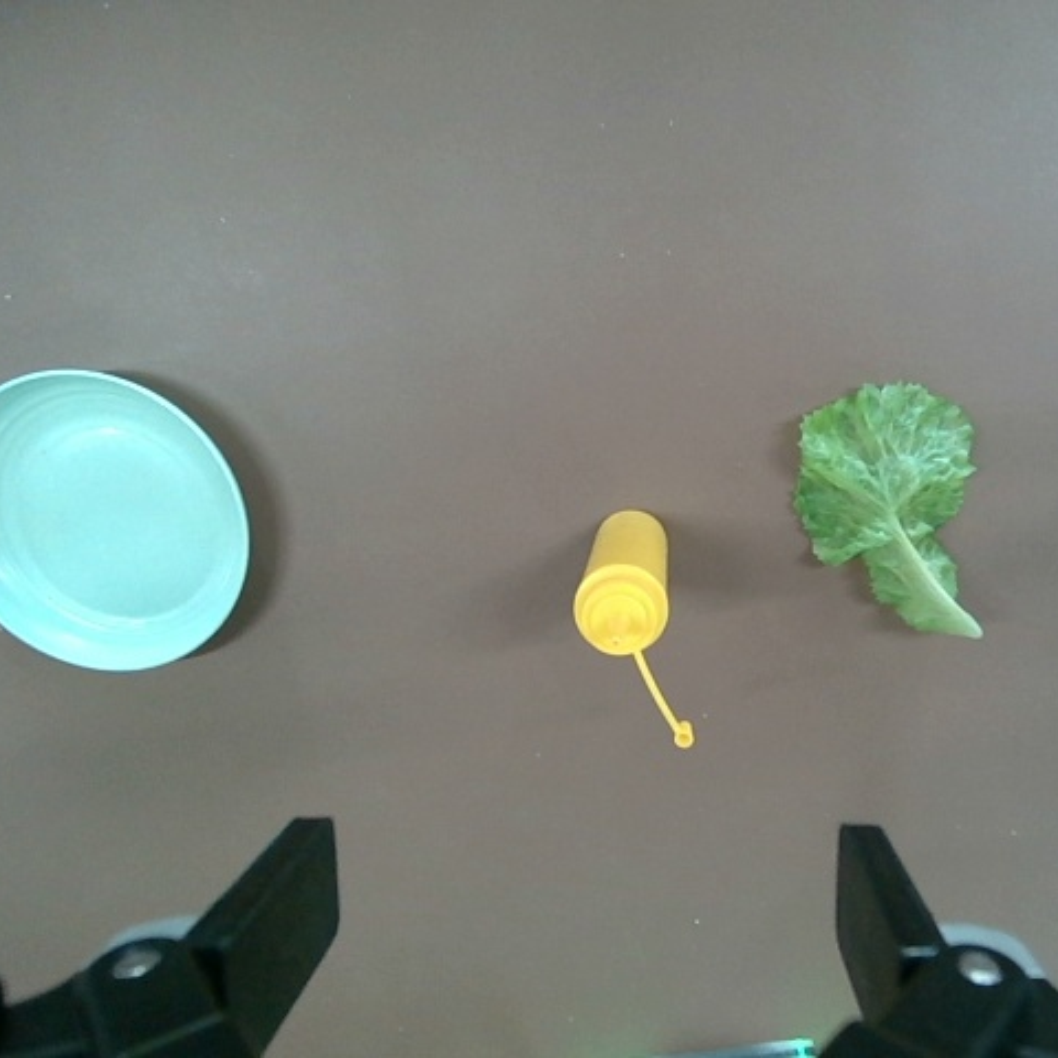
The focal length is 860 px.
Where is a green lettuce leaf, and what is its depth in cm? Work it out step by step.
Pixel: (889, 463)
Endpoints: (879, 389), (888, 603)
Size in pixels = sqrt((888 - 879)^2 + (603 - 389)^2) = 214 px
True size: about 13.6 cm
Depth = focal length * true size / size in pixels = 860 * 13.6 / 214 = 54.7 cm
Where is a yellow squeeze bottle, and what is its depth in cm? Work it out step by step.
Pixel: (624, 605)
Endpoints: (586, 639), (665, 628)
Size in pixels = sqrt((665 - 586)^2 + (639 - 628)^2) = 80 px
True size: about 3.9 cm
Depth = focal length * true size / size in pixels = 860 * 3.9 / 80 = 41.9 cm
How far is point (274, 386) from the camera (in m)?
0.539
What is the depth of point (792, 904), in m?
0.633
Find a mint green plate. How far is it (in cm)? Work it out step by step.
Pixel: (95, 527)
Endpoints: (94, 373), (94, 668)
Size in pixels = 668 - 373 = 295 px
True size: about 19.8 cm
Depth = focal length * true size / size in pixels = 860 * 19.8 / 295 = 57.7 cm
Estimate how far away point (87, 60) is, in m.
0.492
